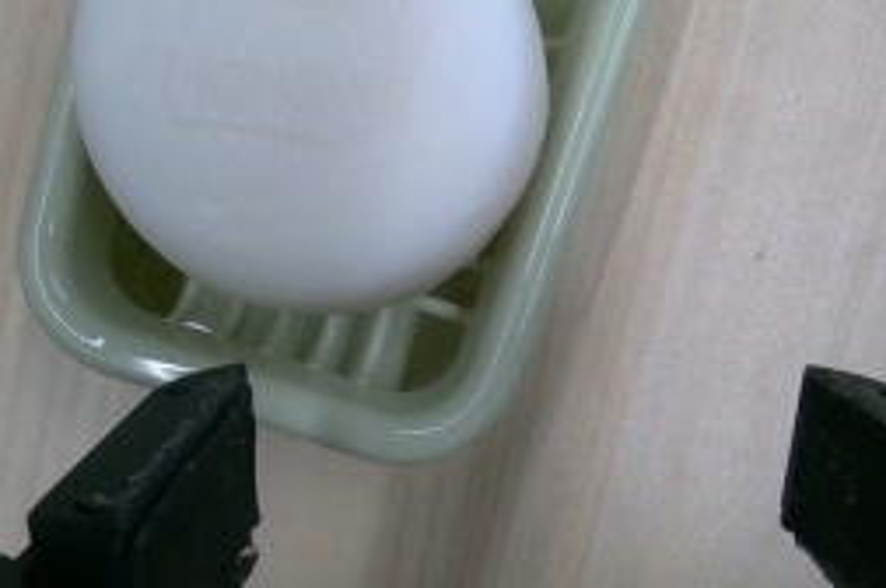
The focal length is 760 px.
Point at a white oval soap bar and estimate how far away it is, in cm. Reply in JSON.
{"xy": [313, 78], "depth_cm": 9.8}
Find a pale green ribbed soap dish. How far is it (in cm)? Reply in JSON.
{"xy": [421, 348], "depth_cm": 14.8}
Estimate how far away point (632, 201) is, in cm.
15.1
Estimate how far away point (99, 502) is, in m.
0.066
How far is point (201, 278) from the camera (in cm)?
10.5
